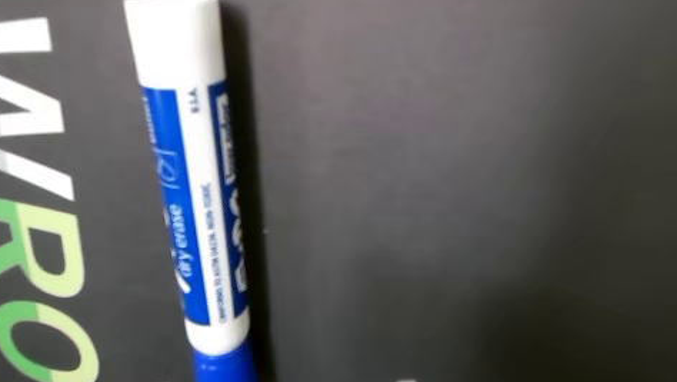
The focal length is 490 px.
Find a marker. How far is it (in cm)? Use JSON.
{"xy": [174, 27], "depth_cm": 11.6}
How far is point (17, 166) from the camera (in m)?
0.176
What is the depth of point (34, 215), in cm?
18.3
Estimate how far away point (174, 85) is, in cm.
12.1
